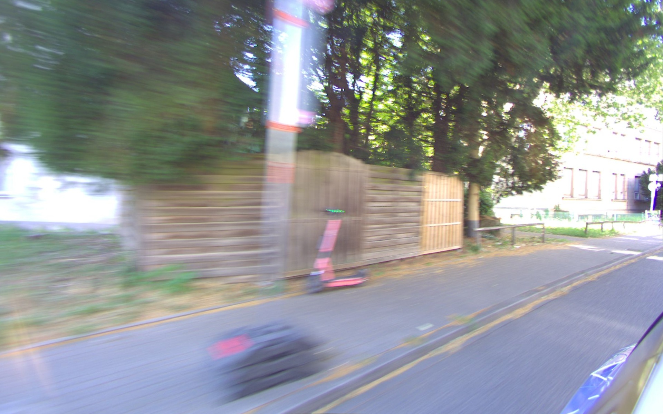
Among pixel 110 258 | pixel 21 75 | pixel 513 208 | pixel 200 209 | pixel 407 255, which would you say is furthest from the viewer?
pixel 513 208

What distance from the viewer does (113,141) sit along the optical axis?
3.61 metres

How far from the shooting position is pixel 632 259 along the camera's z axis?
9450mm

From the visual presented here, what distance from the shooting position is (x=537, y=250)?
959 cm

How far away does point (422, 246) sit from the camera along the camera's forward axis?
743 cm

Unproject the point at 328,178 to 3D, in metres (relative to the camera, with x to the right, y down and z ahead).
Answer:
(0.02, -0.39, 5.64)

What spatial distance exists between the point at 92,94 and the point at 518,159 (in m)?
10.6

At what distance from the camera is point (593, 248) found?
1065cm

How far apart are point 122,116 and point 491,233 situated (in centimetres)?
1151

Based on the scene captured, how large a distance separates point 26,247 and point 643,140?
51429 mm

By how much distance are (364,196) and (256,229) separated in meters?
2.15

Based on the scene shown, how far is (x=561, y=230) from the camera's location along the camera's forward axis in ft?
52.1

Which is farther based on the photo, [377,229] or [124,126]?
[377,229]

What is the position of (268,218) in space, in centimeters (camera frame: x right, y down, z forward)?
(-86, 22, 504)

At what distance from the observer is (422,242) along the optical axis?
7.44m

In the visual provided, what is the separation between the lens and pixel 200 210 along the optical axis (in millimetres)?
4733

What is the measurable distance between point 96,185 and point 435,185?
6.35m

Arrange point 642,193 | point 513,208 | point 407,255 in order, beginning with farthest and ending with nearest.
1. point 642,193
2. point 513,208
3. point 407,255

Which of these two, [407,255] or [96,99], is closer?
[96,99]

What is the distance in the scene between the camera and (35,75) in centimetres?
316

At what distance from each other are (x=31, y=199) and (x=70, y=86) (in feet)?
26.6

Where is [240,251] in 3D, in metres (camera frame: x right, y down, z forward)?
(-1.24, 0.67, 4.90)

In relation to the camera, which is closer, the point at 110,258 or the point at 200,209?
the point at 200,209
